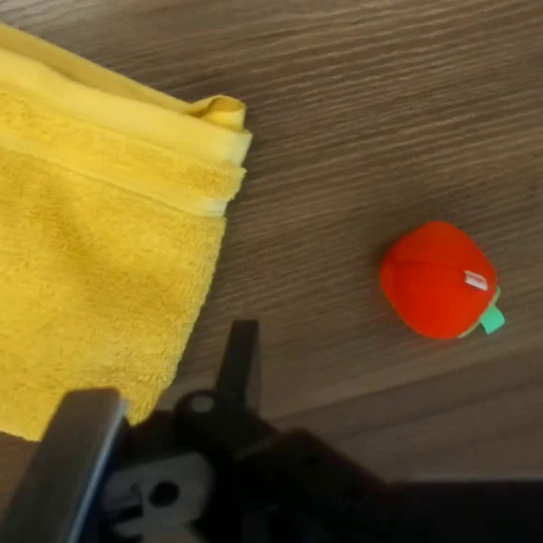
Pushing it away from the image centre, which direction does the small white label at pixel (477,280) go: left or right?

right

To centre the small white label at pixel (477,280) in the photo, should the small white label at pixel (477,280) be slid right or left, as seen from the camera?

left

